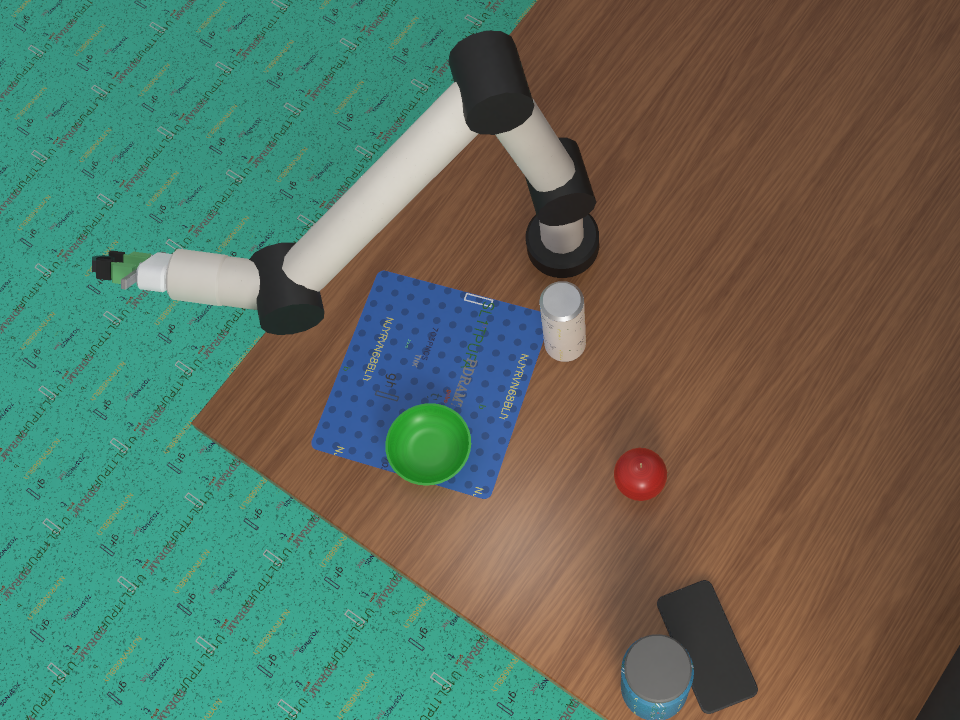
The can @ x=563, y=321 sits 5.2 ft from the camera.
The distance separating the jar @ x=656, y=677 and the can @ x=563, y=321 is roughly 1.4 ft.
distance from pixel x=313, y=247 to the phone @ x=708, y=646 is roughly 2.1 ft
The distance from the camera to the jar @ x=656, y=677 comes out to 4.6 ft.
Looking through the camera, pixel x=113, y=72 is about 9.0 ft away.
